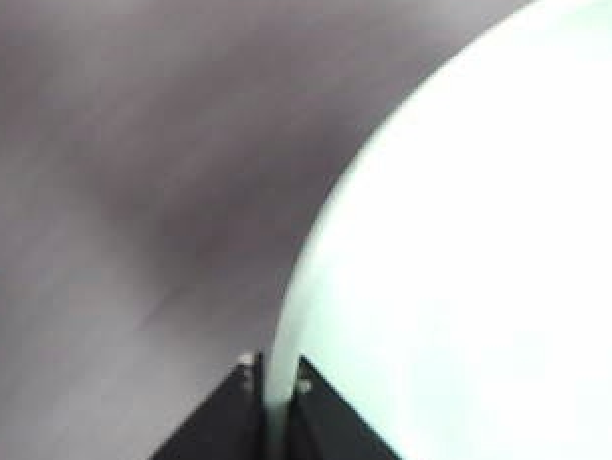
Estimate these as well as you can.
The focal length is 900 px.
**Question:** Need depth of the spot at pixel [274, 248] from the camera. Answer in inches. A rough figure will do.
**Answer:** roughly 12 in

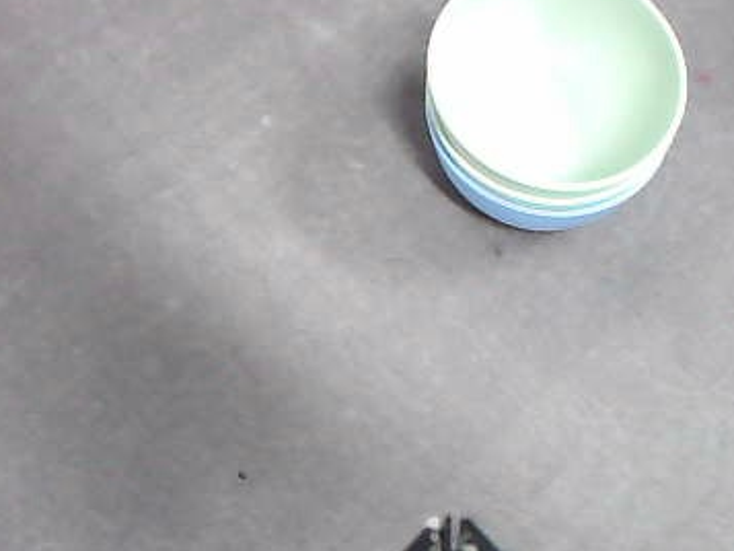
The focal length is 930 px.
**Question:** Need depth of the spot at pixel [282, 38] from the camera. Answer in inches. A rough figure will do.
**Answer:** roughly 24 in

